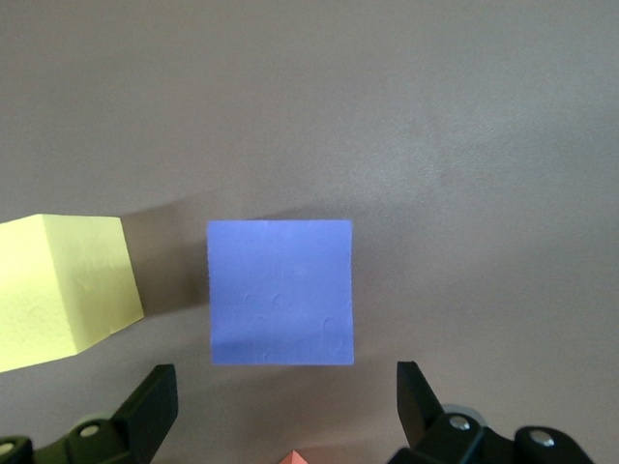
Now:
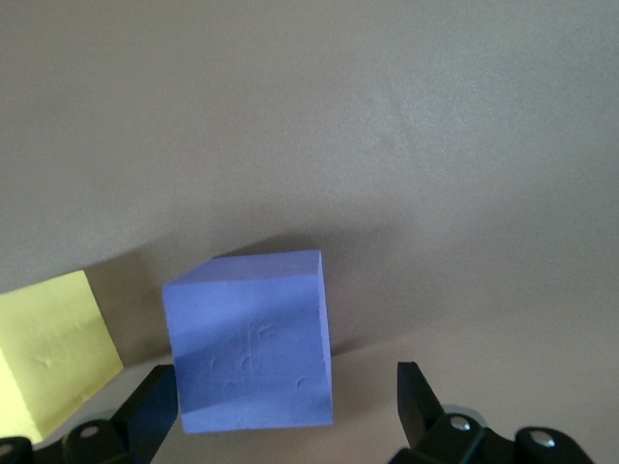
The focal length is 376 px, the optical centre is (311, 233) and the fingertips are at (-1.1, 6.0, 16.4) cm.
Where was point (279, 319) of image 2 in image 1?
[312, 259]
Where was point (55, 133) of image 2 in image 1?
[114, 89]
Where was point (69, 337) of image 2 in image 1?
[103, 273]
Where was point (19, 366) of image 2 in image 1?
[64, 282]
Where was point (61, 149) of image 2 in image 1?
[117, 103]
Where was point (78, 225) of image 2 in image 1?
[121, 175]
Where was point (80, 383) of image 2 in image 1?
[109, 316]
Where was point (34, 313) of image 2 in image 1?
[79, 241]
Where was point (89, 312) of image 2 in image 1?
[121, 257]
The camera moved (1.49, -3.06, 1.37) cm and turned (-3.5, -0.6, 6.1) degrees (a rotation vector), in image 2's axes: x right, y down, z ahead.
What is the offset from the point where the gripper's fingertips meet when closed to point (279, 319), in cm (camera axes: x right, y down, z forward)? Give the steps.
Match in image 1: (312, 259)
Lens distortion: small
Without the rotation = (312, 259) rotated by (3.5, 0.6, -6.1) degrees = (317, 236)
Shift in y = 236 - 319 = -83 px
Pixels from centre = 236 - 233 = 3 px
Depth = (focal length * move down - pixels from centre * move ahead) / shift = (376 * (-3.06) - 3 * 1.37) / (-83) = (-1150.56 - 4.11) / (-83) = -1154.67 / (-83) = 13.9 cm
Right of the camera = (x - centre x) * depth / focal length = (279 - 311) * 13.9 / 376 = -1.2 cm
Down from the camera = (y - centre y) * depth / focal length = (319 - 233) * 13.9 / 376 = 3.2 cm
Offset = (right, down, depth) - fingertips = (-1.2, 3.2, 13.9) - (-1.1, 6.0, 16.4) = (-0.1, -2.8, -2.5) cm
Between the fingers? no
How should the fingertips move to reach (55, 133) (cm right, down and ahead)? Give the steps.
Match in image 1: (114, 89)
Lens distortion: small
Without the rotation = (114, 89) rotated by (3.5, 0.6, -6.1) degrees = (99, 85)
Shift in y = 85 - 133 = -48 px
Pixels from centre = 85 - 233 = -148 px
Depth = (focal length * move down - pixels from centre * move ahead) / shift = (376 * (-3.06) - (-148) * 1.37) / (-48) = (-1150.56 - (-202.76)) / (-48) = -947.8 / (-48) = 19.7 cm
Right of the camera ~ -13.6 cm
Down from the camera ~ -5.3 cm
Offset = (right, down, depth) - fingertips = (-13.6, -5.3, 19.7) - (-1.1, 6.0, 16.4) = (-12.5, -11.3, 3.3) cm
Between the fingers? no
